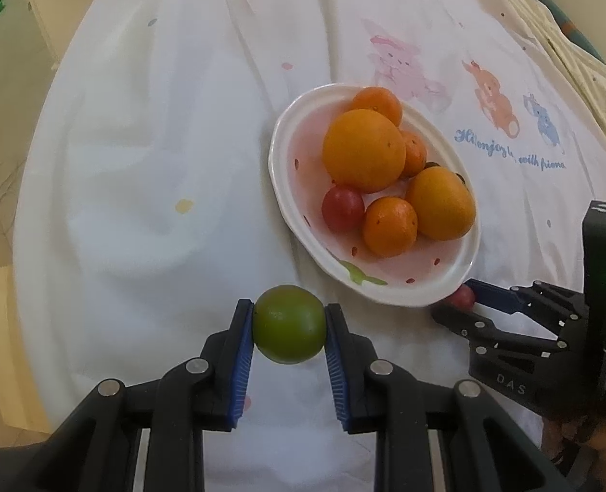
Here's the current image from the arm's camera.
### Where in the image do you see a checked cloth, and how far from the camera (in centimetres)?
no checked cloth in this image

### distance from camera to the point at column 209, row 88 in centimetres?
20 centimetres

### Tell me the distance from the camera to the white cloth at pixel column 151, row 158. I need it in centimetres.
17 centimetres

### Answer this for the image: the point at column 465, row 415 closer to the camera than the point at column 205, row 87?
yes

